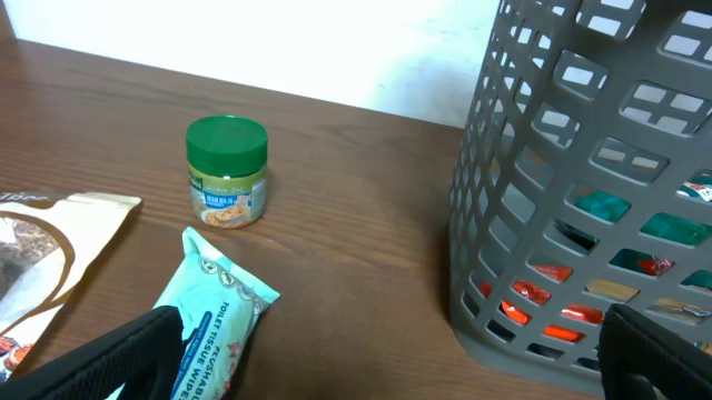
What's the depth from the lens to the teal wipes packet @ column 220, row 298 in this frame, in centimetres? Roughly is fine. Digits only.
22
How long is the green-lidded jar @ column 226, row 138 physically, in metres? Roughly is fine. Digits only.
0.10
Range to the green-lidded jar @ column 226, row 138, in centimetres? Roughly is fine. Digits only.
30
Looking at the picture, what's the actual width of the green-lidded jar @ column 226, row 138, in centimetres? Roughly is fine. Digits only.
6
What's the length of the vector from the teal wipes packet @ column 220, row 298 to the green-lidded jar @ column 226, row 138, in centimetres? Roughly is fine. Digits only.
14
